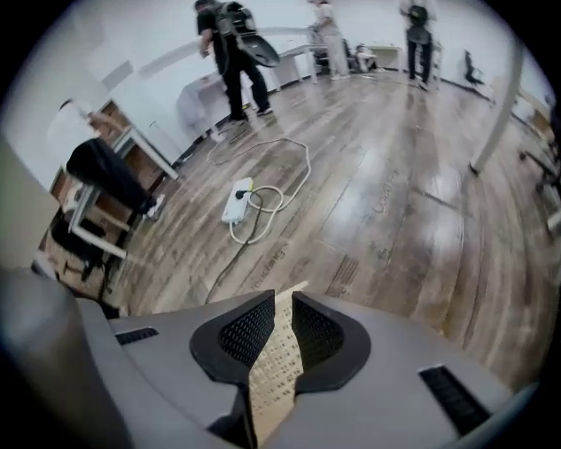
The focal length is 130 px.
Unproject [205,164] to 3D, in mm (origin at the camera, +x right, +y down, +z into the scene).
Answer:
(-659, -526, 1015)

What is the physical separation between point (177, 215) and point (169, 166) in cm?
125.7

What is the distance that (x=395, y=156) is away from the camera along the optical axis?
38.8 cm

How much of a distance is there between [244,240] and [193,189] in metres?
0.712

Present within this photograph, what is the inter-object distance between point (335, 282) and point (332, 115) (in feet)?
3.296

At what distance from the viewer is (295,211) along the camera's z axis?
43.2cm

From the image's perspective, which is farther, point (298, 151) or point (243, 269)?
point (298, 151)

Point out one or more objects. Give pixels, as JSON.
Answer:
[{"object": "wood floor", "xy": [413, 202]}, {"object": "perforated wall", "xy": [275, 370]}]

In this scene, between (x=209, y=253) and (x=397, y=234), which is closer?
(x=397, y=234)

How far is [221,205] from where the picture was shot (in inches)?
23.89

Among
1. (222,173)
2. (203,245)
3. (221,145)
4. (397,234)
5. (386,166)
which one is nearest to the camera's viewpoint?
(397,234)

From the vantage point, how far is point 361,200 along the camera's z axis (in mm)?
362

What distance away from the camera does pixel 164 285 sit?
0.503 meters

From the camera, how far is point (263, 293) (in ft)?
0.331

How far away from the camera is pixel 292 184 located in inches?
19.66

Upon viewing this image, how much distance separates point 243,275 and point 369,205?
432mm

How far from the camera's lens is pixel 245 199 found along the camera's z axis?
1.739ft

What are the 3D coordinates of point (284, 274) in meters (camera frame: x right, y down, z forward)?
(0.012, 0.133, 0.343)
